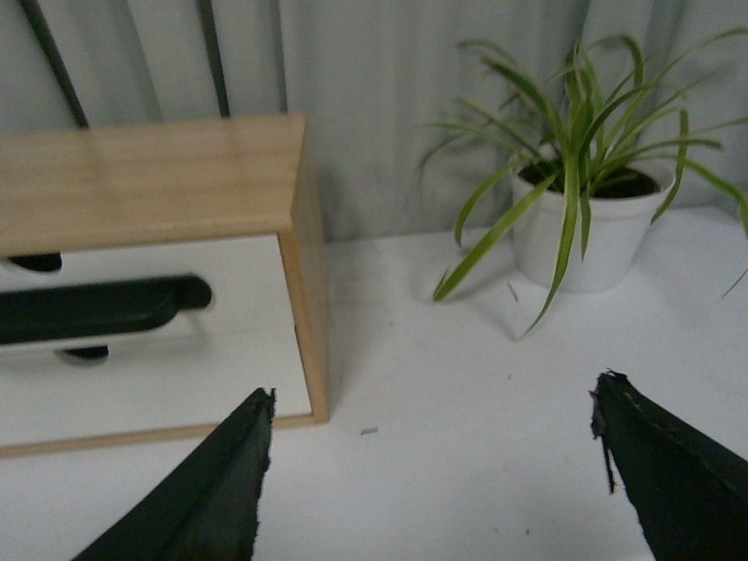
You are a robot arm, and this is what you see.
Prompt: Looking at this frame, should the TCP go left to align with the drawer at (234, 263)? Yes or no?
Response: Yes.

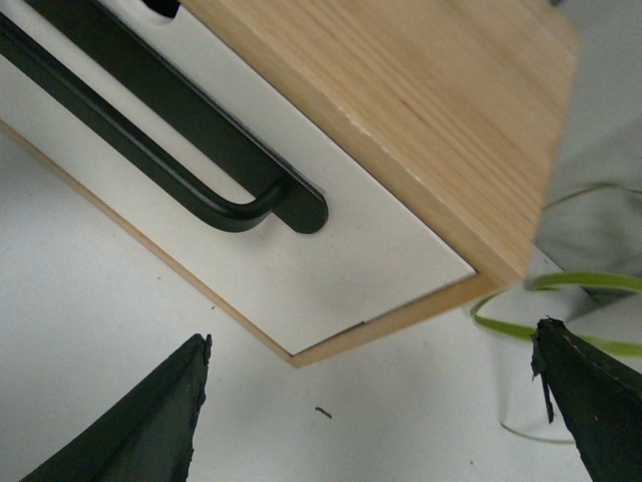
Prompt: Looking at this frame, should the TCP go left to align with the drawer at (371, 251)? Yes or no?
Response: No.

